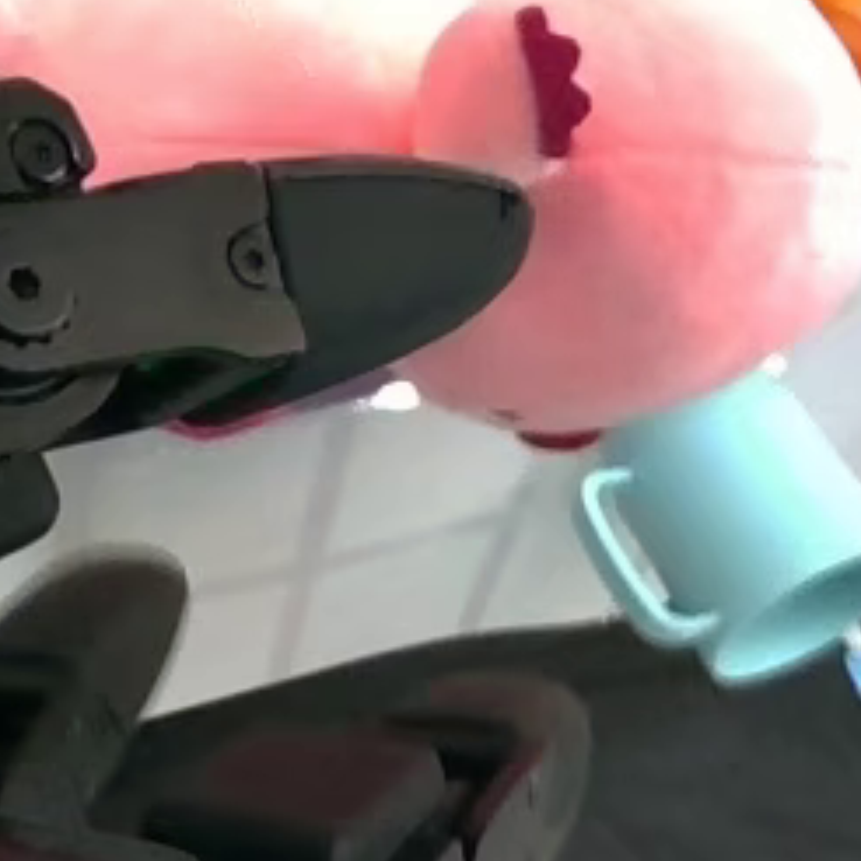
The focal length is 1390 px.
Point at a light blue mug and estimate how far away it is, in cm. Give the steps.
Pixel: (743, 544)
Edges: (628, 614), (834, 452)
Size in pixels = sqrt((834 - 628)^2 + (614 - 452)^2) = 262 px
Physical size: about 8.7 cm
Distance from the camera = focal length * physical size / size in pixels = 1390 * 8.7 / 262 = 46.2 cm
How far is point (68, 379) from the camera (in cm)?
9.2
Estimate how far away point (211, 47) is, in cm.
20.5
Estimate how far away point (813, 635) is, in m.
0.470
